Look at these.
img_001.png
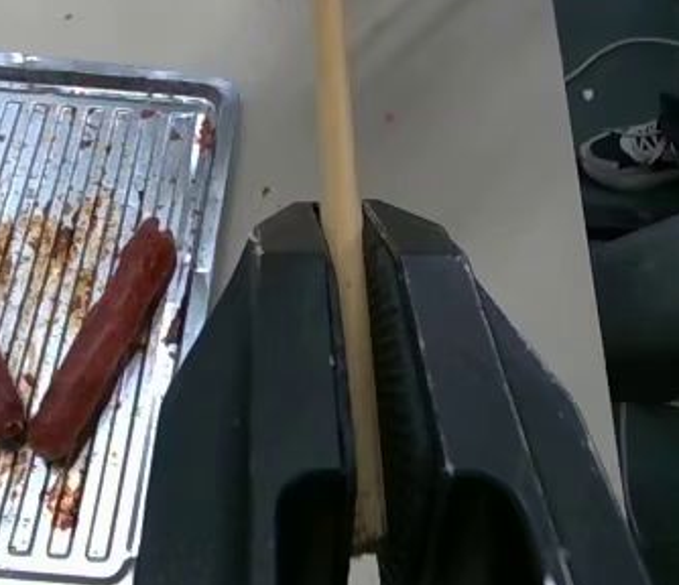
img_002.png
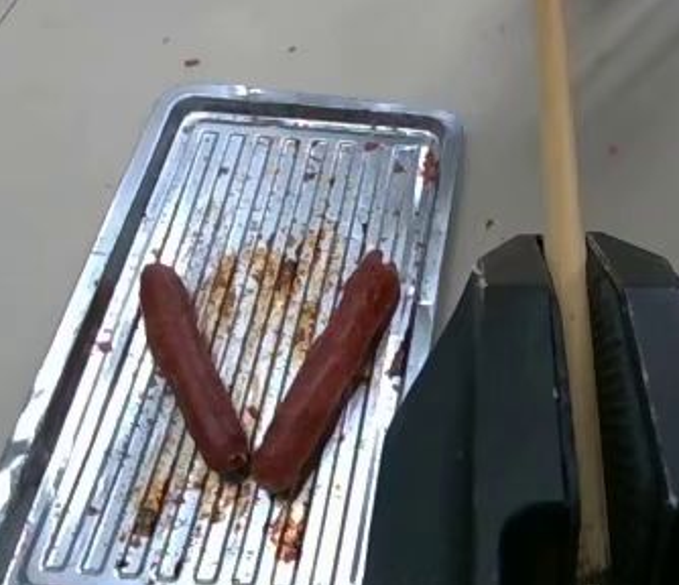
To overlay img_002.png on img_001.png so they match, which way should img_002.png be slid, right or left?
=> left
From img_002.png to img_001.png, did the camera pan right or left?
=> right
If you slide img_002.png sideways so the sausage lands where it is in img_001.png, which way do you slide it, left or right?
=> left
